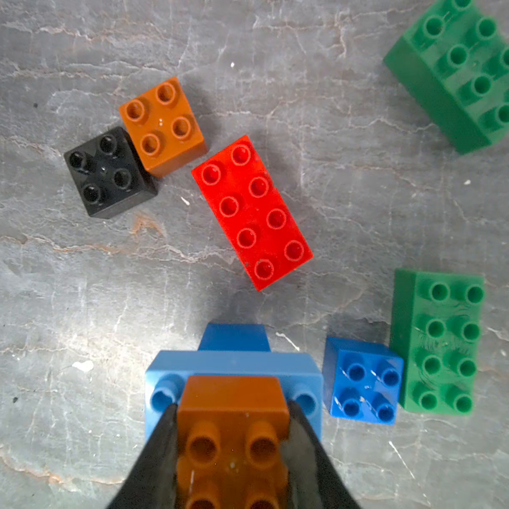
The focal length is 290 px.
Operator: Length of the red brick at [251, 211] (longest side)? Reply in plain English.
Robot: Taking its longest dimension, the red brick at [251, 211] measures about 6.3 cm.
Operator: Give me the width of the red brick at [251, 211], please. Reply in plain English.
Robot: From the image, the width of the red brick at [251, 211] is estimated at 3.1 cm.
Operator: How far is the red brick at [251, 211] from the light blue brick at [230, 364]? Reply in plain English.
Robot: The red brick at [251, 211] and the light blue brick at [230, 364] are 6.5 cm apart.
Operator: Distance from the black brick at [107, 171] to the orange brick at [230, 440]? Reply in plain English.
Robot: Between the orange brick at [230, 440] and the black brick at [107, 171], the distance is 11.9 cm.
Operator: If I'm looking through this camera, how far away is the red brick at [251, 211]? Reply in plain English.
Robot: The depth of the red brick at [251, 211] is 13.6 cm.
